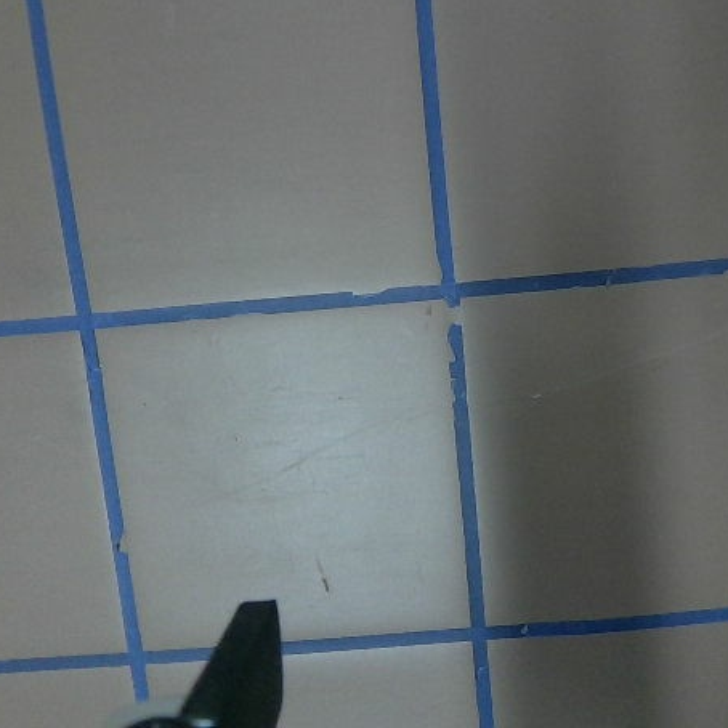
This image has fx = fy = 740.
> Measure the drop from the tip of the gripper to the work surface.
329 millimeters
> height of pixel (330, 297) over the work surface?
0 millimeters
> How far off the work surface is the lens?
479 millimeters
